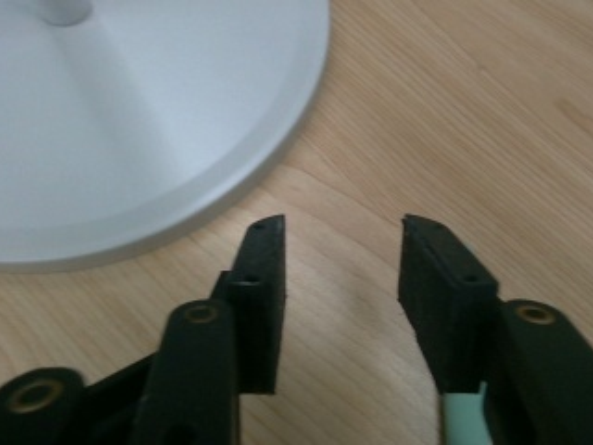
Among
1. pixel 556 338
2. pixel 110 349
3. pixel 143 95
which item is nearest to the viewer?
pixel 556 338

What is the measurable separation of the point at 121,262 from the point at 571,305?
0.159 metres

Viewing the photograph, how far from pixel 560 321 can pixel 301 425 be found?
8.8 centimetres

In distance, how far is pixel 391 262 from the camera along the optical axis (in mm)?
143

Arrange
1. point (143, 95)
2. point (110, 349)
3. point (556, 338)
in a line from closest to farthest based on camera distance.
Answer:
point (556, 338)
point (110, 349)
point (143, 95)

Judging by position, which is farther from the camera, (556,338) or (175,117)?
(175,117)

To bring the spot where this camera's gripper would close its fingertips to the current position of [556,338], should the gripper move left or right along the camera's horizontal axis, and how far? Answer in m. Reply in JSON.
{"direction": "right", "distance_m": 0.028}

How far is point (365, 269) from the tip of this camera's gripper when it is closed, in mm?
34

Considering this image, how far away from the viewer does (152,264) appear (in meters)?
0.142

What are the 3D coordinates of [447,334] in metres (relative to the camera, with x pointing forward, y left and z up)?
(0.074, -0.028, -0.021)

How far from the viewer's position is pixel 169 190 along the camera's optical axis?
0.142 meters

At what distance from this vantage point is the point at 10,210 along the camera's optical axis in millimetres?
139

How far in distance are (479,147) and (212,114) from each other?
0.105 meters

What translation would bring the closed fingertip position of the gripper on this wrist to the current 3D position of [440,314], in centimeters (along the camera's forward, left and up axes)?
(-3.5, -1.5, -1.1)

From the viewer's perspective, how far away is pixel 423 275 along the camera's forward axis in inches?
3.35

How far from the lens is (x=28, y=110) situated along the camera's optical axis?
150mm

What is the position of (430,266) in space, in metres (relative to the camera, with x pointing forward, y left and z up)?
(0.080, -0.027, -0.009)

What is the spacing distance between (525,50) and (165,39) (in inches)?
6.09

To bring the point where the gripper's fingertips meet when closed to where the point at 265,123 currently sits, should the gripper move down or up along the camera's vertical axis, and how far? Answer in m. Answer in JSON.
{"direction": "up", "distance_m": 0.043}

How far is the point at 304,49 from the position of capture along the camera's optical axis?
0.526 feet

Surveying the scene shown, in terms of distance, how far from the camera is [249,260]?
3.17 inches

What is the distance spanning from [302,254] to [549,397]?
9.9 cm

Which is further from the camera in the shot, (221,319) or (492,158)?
(492,158)

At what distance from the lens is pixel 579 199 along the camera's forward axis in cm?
15.2

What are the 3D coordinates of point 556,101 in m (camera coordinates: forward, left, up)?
(0.166, -0.111, 0.052)

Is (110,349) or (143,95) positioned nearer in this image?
(110,349)

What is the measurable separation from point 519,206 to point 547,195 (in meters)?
0.013
